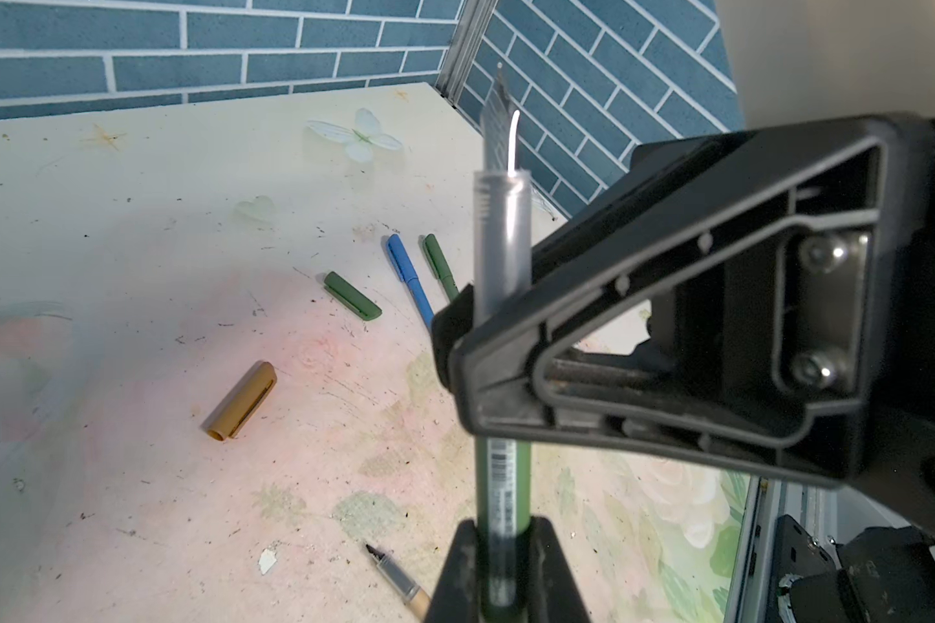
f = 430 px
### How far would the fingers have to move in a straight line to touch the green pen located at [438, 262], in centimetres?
About 39.9 cm straight-line.

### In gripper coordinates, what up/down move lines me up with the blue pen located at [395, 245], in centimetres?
The TCP, moving up or down in the gripper frame to center on the blue pen located at [395, 245], needs to go 8.3 cm down.

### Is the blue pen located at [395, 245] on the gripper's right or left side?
I'm going with left.

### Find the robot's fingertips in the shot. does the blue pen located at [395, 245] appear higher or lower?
In the shot, the blue pen located at [395, 245] appears higher than the robot's fingertips.

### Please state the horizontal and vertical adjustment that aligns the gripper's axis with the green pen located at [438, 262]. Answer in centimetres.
Move the gripper 6.5 cm left and 10.6 cm down.

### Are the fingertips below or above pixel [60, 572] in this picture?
In the picture, the fingertips are above pixel [60, 572].

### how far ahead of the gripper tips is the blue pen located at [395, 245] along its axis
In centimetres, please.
Roughly 36.9 cm ahead of the tips.

